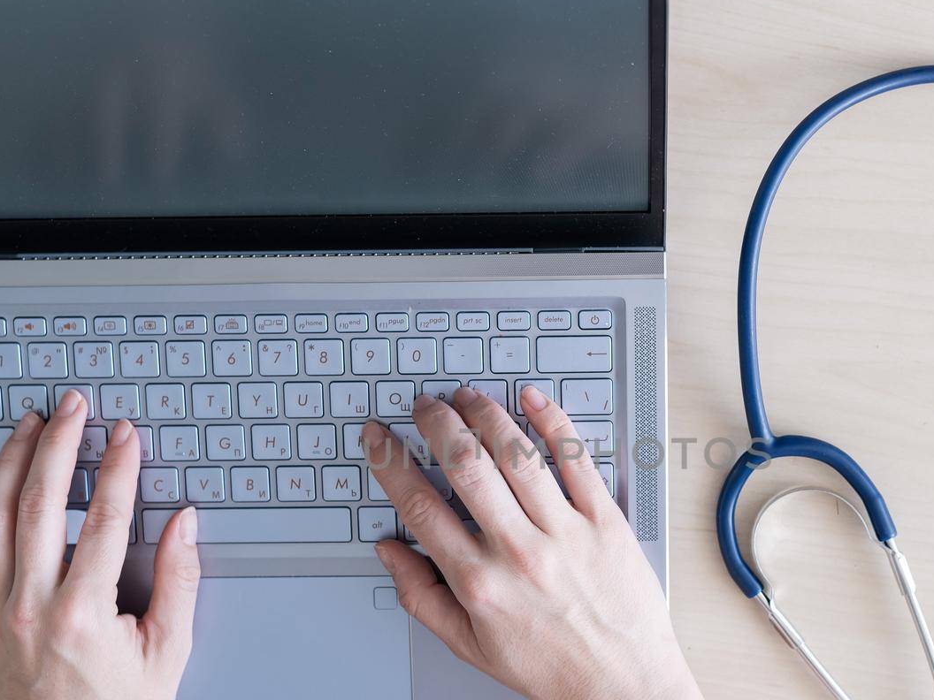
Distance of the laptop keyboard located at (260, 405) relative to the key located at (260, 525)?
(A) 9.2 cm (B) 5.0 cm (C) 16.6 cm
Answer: B
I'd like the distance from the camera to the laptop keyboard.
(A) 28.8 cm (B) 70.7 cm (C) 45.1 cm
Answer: C
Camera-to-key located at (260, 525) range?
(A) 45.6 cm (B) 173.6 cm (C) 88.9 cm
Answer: A
